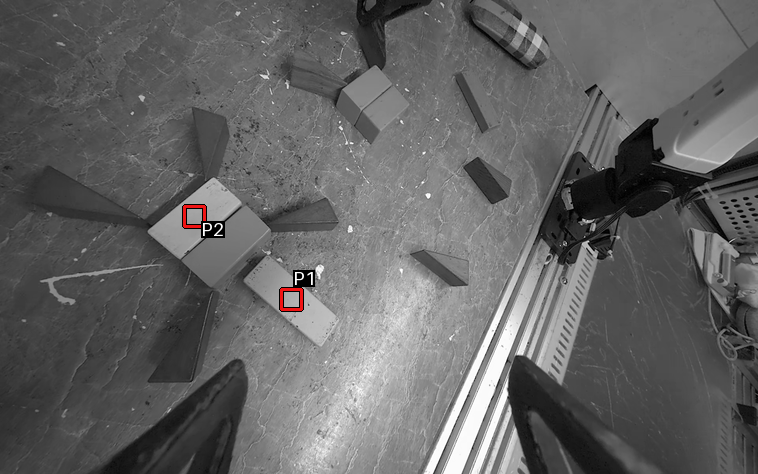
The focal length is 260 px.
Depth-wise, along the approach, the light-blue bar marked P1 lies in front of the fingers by 12 cm.
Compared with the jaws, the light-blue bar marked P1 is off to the left.
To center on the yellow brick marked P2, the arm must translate left.
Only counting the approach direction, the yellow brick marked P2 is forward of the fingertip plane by 12 cm.
